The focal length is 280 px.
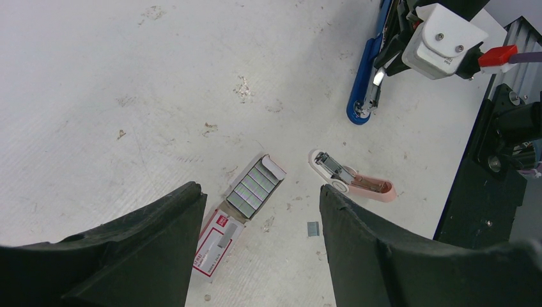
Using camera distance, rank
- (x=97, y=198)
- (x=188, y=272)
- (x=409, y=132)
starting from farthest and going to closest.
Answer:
(x=409, y=132) > (x=97, y=198) > (x=188, y=272)

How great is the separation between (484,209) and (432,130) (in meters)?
0.15

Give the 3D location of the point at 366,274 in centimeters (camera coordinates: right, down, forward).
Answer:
(2.6, 3.2, 7.5)

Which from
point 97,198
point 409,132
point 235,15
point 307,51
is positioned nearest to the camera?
point 97,198

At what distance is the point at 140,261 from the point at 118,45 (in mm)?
318

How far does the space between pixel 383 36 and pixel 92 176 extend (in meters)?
0.44

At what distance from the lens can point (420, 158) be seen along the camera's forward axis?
432 millimetres

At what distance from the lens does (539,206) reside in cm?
49.9

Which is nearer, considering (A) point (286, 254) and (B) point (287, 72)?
(A) point (286, 254)

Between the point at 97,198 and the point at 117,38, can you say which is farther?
the point at 117,38

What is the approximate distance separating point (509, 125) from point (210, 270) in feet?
1.76

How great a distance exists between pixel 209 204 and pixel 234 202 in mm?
28

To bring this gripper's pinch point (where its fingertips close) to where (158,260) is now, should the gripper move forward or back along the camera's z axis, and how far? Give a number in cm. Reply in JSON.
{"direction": "back", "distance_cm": 5.8}

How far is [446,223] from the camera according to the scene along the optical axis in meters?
0.42

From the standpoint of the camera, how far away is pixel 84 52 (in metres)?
0.30

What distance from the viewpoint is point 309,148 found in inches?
14.61

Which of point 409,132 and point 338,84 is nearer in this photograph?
point 338,84

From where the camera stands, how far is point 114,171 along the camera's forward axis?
28.9 centimetres

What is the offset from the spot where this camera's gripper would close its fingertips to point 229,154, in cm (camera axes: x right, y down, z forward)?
(-4.3, -2.0, 18.4)

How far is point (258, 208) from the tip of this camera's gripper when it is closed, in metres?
0.18

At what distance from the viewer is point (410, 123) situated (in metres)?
0.44

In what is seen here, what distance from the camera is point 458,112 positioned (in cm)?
48.4

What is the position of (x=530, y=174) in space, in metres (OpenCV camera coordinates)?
(0.483, 0.033, 0.506)

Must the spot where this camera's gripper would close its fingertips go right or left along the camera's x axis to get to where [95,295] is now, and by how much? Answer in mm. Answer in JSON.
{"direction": "left", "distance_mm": 34}

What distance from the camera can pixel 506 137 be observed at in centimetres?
48.1

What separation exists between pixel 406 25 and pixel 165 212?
308mm

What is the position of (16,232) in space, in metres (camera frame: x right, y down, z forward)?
(-0.233, 0.070, 0.252)
